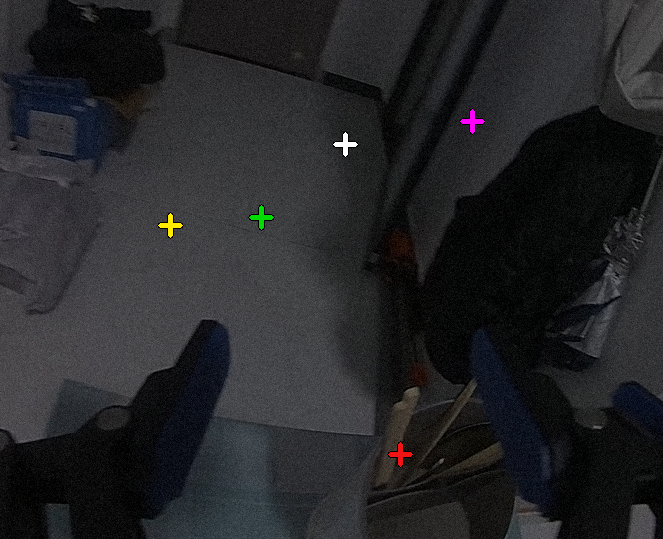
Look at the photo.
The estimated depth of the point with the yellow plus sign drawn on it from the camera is 114.1 cm.
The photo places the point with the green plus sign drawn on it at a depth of 129.1 cm.
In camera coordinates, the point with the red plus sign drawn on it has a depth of 25.3 cm.
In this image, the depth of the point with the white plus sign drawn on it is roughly 183.2 cm.
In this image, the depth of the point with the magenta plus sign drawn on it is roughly 106.3 cm.
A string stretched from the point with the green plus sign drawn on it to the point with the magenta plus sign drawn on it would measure 66.0 cm.
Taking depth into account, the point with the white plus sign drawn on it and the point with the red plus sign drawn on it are 170.7 cm apart.
